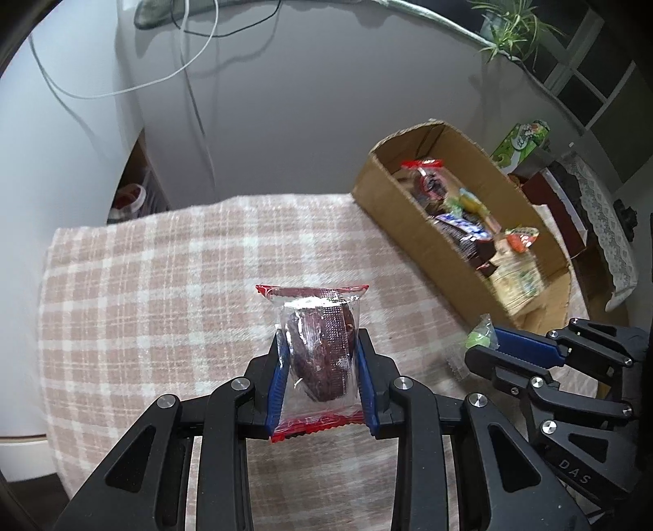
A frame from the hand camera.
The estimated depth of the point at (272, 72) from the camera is 0.391 meters.
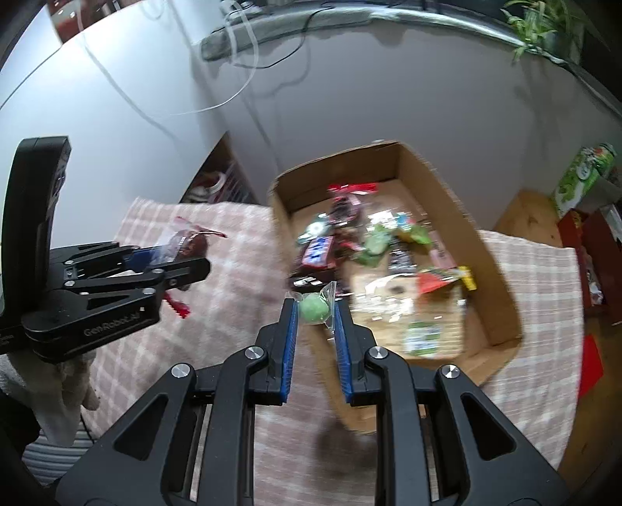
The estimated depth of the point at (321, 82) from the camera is 0.472 meters.
